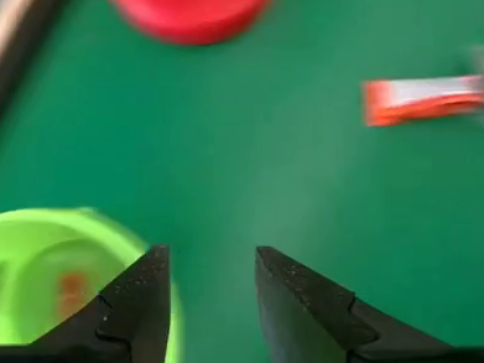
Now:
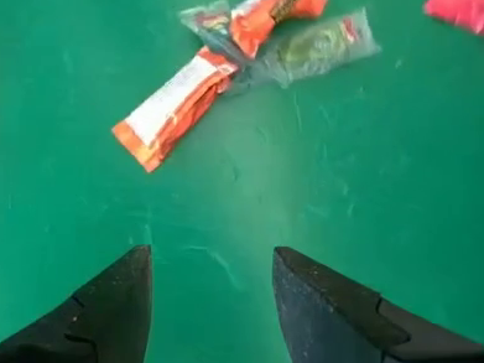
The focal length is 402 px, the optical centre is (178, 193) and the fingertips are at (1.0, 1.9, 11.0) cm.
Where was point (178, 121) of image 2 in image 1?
[421, 108]
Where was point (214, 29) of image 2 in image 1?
out of view
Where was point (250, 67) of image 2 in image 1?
out of view
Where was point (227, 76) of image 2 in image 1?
[475, 102]
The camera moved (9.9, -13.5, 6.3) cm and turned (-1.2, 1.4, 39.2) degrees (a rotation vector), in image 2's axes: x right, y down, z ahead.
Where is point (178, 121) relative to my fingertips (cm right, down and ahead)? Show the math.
Same point in image 1: (421, 108)
Lens distortion: small
Corrected for the turn = (421, 108) rotated by (1.2, -1.4, -39.2) degrees = (300, -30)
Parallax in y = -30 − 121 = -151 px
Pixels from centre = -30 − 193 = -223 px
Depth = (focal length × move down − pixels from centre × move ahead) ÷ parallax = (402 × (-13.5) − (-223) × 6.3) ÷ (-151) = (-5427 − (-1404.9)) ÷ (-151) = -4022.1 ÷ (-151) = 26.6 cm
Right of the camera = (x − centre x) × depth ÷ focal length = (178 − 178) × 26.6 ÷ 402 = 0.0 cm
Down from the camera = (y − centre y) × depth ÷ focal length = (121 − 193) × 26.6 ÷ 402 = -4.8 cm
Offset = (right, down, depth) − fingertips = (0.0, -4.8, 26.6) − (1.0, 1.9, 11.0) = (-1.0, -6.7, 15.6) cm
Between the fingers? no
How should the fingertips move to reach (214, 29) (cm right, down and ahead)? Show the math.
Same point in image 1: out of view, so can't triangulate
Depth by eye ≈ 26.7 cm
Right of the camera = (x − centre x) × depth ÷ focal length = (214 − 178) × 26.7 ÷ 402 = 2.4 cm
Down from the camera = (y − centre y) × depth ÷ focal length = (29 − 193) × 26.7 ÷ 402 = -10.9 cm
Offset = (right, down, depth) − fingertips = (2.4, -10.9, 26.7) − (1.0, 1.9, 11.0) = (1.4, -12.8, 15.7) cm
Between the fingers? no
